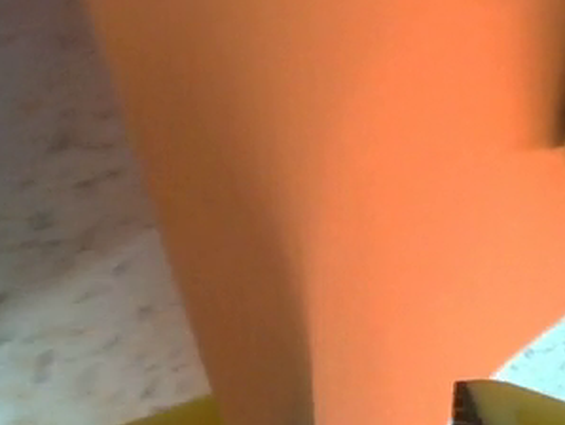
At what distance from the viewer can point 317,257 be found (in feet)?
0.470

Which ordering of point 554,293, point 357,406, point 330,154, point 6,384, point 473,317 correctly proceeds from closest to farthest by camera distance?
1. point 6,384
2. point 330,154
3. point 357,406
4. point 473,317
5. point 554,293

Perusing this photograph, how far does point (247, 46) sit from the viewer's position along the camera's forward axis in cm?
12.0

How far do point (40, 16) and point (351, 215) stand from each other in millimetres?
70

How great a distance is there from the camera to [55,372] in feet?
0.386

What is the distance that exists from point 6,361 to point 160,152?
37mm

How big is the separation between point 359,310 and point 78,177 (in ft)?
0.227

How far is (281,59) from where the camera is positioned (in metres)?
0.125

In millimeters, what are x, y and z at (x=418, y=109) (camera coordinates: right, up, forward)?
(28, 22, 151)

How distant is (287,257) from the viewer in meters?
0.138

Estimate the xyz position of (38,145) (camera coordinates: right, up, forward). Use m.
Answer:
(-0.033, 0.009, 0.105)

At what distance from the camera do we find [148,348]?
128 mm

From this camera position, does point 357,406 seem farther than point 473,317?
No

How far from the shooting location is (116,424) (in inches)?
5.03

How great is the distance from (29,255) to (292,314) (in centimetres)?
5.1

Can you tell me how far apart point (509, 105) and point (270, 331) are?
0.270 feet

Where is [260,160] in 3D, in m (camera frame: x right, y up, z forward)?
(-0.004, 0.009, 0.128)

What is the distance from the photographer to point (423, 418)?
18.5cm

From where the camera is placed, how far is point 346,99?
137mm

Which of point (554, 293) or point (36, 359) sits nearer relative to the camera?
point (36, 359)

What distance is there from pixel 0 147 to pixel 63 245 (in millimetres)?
18

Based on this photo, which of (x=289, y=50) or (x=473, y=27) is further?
(x=473, y=27)

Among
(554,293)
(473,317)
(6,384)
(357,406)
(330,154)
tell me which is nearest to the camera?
(6,384)
